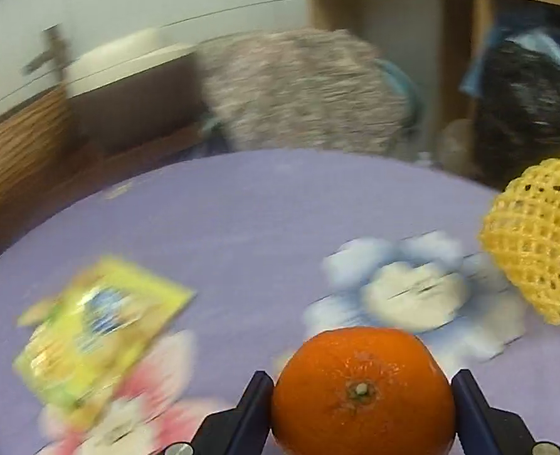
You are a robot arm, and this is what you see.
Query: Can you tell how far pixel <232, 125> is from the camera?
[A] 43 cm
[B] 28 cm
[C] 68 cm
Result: C
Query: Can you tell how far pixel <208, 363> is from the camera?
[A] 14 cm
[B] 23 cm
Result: B
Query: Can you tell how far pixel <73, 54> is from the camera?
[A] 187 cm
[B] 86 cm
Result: B
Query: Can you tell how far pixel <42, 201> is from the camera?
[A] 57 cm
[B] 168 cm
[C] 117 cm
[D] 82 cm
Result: A
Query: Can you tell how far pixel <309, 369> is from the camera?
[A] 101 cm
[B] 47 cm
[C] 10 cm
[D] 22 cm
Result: C
